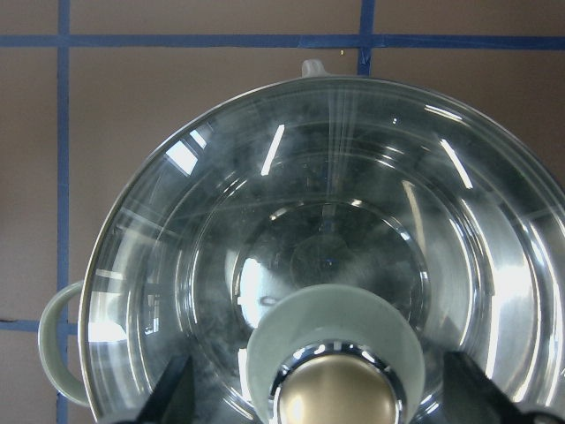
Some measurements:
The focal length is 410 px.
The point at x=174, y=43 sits 32 cm from the camera.
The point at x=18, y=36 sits 33 cm from the camera.
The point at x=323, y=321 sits 15 cm from the camera.
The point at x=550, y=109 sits 30 cm from the camera.
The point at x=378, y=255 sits 28 cm from the camera.
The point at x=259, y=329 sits 16 cm from the camera.
